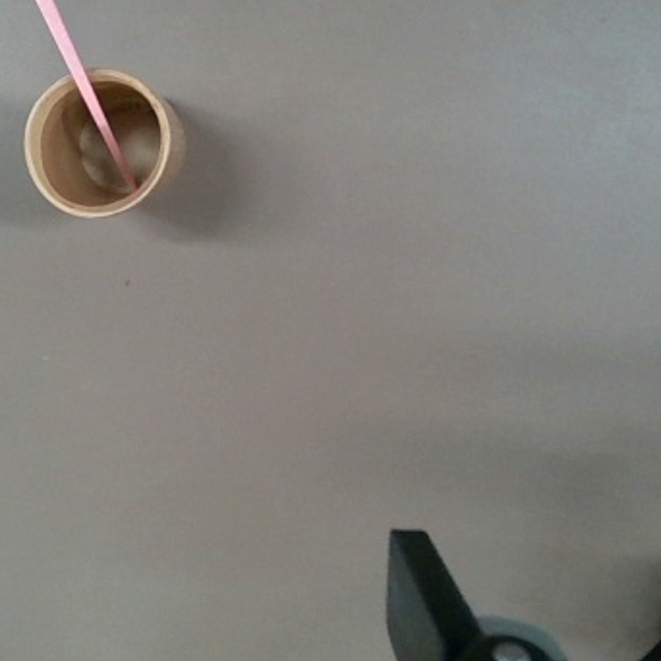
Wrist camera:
Operator: If this photo were printed and then turned round through a half circle, which side would the tan cup near (72, 165) be on, left or right?
Robot: Right
Operator: Which half of the picture (right or left) would you mask so that the tan cup near (72, 165) disappears?
Robot: Left
